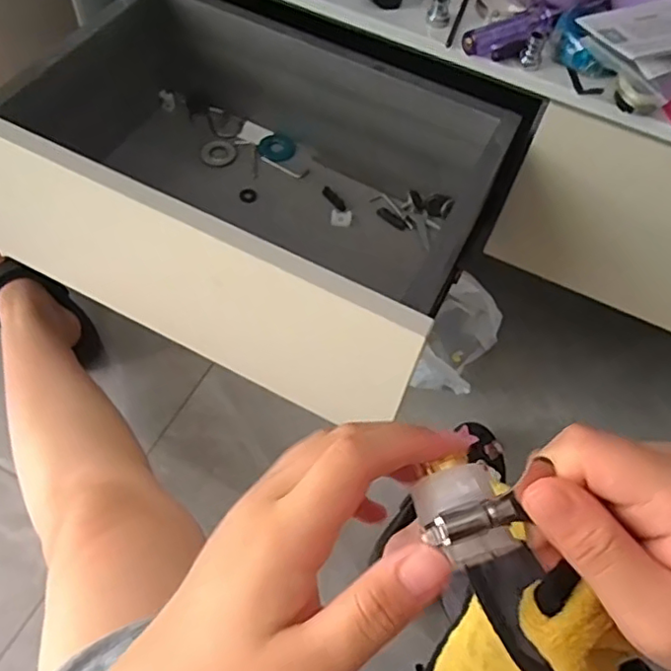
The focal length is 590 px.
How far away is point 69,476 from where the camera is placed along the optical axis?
566mm

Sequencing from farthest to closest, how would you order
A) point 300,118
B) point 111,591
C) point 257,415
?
1. point 257,415
2. point 300,118
3. point 111,591

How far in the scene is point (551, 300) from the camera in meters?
0.93

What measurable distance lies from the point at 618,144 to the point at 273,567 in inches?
20.54

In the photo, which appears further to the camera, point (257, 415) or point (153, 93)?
point (257, 415)

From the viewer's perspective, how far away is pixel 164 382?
2.825 feet

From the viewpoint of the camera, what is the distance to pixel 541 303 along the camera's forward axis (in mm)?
933

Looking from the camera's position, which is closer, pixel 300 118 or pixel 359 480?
pixel 359 480

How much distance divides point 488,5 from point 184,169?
37.6 centimetres

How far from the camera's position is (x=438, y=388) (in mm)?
872

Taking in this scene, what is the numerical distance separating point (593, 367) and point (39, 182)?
0.80m

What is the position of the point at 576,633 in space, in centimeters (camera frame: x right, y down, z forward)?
(7.8, 9.6, 19.0)

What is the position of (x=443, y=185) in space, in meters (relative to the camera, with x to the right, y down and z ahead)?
(0.125, -0.175, 0.687)

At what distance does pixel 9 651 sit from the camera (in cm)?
67.1

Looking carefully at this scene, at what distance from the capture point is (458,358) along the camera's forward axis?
0.91 m

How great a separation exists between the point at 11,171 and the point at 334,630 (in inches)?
20.95

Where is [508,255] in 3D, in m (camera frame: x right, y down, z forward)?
(0.205, -0.095, 0.699)

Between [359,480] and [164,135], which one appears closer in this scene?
[359,480]

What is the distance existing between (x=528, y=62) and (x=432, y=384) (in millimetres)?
453

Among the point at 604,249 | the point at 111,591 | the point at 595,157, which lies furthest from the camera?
the point at 604,249

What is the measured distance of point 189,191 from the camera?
68.8 centimetres

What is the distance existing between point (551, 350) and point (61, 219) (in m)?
0.72

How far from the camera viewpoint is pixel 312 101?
69.4 centimetres
